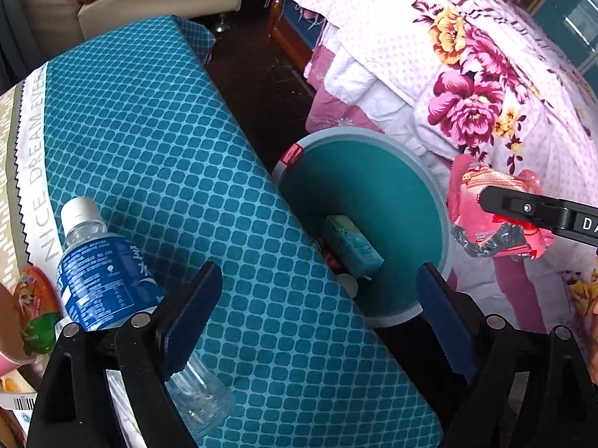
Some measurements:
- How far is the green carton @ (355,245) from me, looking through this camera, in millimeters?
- 441 mm
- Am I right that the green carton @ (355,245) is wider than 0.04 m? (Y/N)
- Y
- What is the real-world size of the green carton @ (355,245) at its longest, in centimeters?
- 13.1 cm
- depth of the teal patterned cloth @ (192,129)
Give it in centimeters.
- 21.1 cm
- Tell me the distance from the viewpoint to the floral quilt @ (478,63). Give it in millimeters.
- 306 mm
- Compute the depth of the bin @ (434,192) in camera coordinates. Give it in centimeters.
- 33.3 cm
